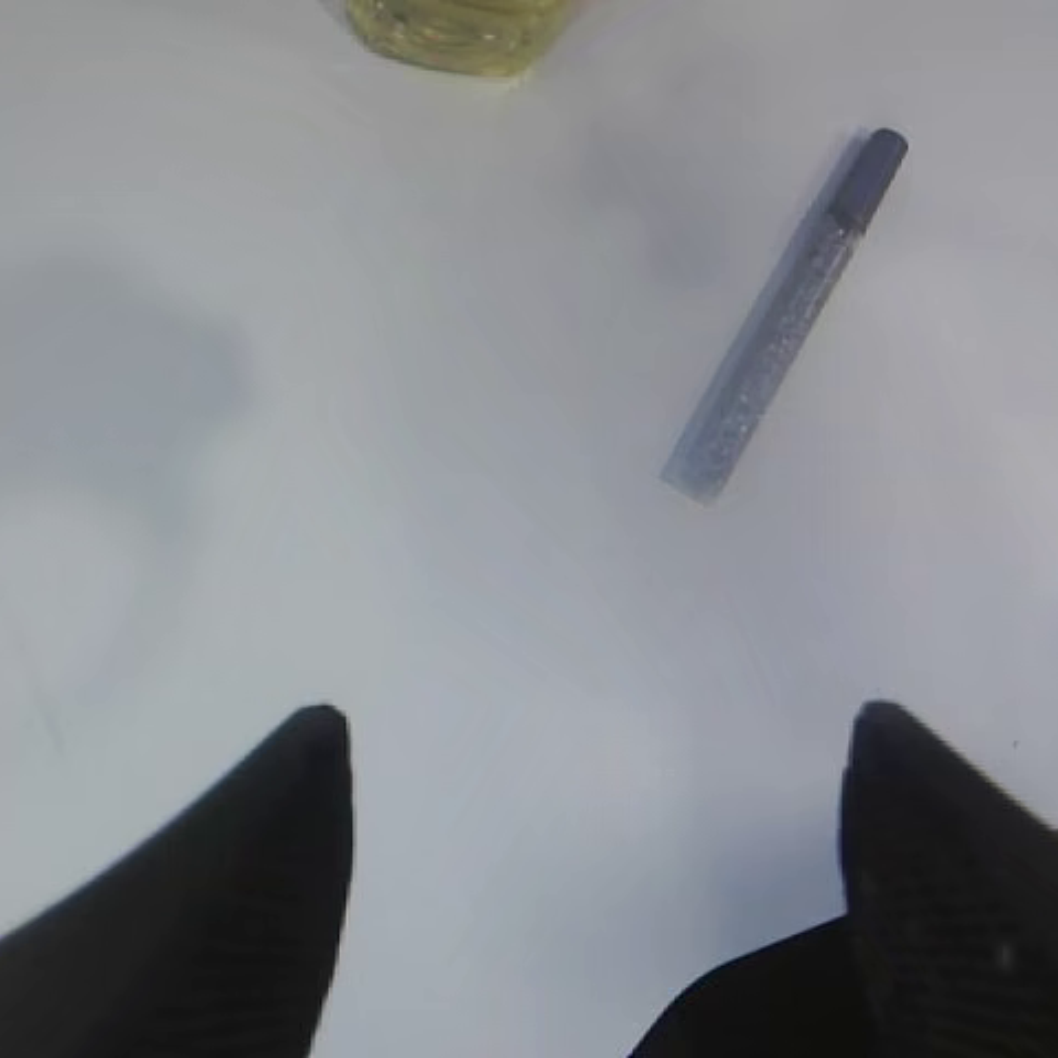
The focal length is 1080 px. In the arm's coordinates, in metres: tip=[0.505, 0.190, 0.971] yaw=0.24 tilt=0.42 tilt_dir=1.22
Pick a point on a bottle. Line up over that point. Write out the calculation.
Bottle: pixel (488, 38)
Where the gripper would land: (425, 582)
Offset right in the image ≈ 0.017 m
Offset up in the image ≈ 0.158 m
Image right, in the arm's axes = (cos(yaw), sin(yaw)) = (cos(0.24), sin(0.24)) = (0.971, 0.238)
Image up, in the arm's axes = (-sin(yaw), cos(yaw)) = (-0.238, 0.971)
Move = offset right · image right + offset up · image up = 0.017 · (0.971, 0.238) + 0.158 · (-0.238, 0.971) = (-0.021, 0.157) m
Goal = tip + move = (0.505, 0.190) + (-0.021, 0.157) = (0.484, 0.347) m
Distance to move = √((-0.021)² + 0.157²) = 0.158 m
Lined up already (within 0.02 m)? 0.158 ≥ 0.02, so no
